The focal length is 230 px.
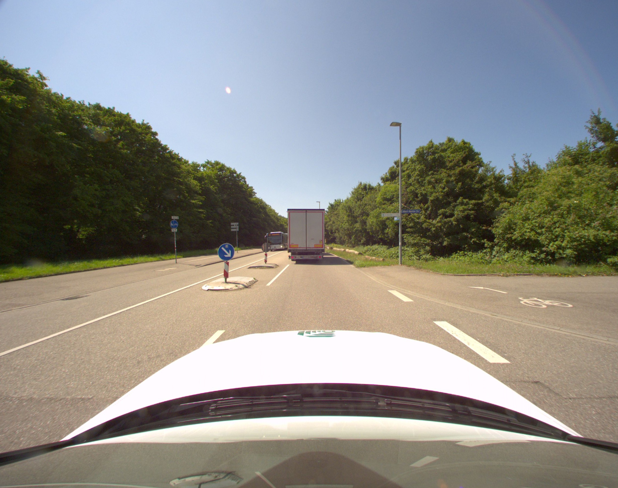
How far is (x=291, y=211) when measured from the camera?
15.5 metres

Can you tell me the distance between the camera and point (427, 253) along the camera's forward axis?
16493 mm

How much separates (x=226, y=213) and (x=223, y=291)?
48677 millimetres

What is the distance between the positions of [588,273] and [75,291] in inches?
722

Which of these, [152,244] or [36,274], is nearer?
[36,274]

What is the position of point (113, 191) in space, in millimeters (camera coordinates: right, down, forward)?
(-18427, -4642, 21351)

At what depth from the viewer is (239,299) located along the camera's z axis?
6259 mm

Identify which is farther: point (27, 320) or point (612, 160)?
point (612, 160)

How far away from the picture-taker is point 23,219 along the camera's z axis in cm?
1904

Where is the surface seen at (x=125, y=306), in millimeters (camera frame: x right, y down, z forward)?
(-4599, 1547, 5663)

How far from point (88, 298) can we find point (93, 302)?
1.11 meters

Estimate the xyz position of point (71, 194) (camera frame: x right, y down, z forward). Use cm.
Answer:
(-1899, -376, 1813)

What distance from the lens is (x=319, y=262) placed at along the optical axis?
55.1ft

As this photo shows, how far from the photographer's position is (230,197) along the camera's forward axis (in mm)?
56683

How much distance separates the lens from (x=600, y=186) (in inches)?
484

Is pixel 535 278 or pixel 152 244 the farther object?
pixel 152 244

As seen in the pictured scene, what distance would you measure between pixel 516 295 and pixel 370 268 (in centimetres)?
713

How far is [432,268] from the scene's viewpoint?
34.1 ft

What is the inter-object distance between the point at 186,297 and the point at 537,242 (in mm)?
14439

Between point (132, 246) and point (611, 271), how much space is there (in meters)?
38.5

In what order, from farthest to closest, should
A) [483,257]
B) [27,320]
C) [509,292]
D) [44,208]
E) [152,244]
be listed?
[152,244] > [44,208] > [483,257] > [509,292] > [27,320]

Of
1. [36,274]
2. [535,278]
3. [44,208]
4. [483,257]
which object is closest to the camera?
[535,278]

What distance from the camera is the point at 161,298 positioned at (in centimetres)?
645
